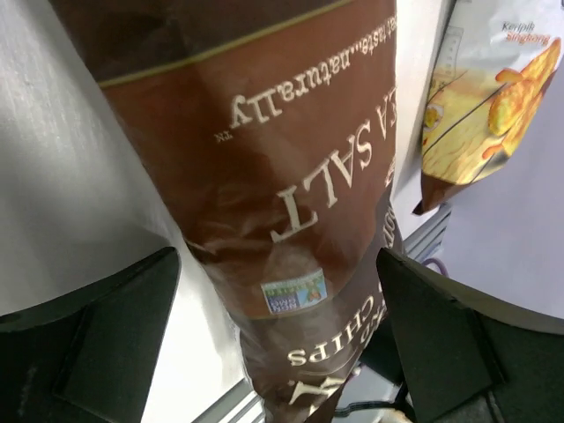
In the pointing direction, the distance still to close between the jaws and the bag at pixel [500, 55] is 7.1 in.
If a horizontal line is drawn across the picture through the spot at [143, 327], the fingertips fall above it.
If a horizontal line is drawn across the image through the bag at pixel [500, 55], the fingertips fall below it.
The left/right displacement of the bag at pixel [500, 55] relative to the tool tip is 6.5 in to the right.
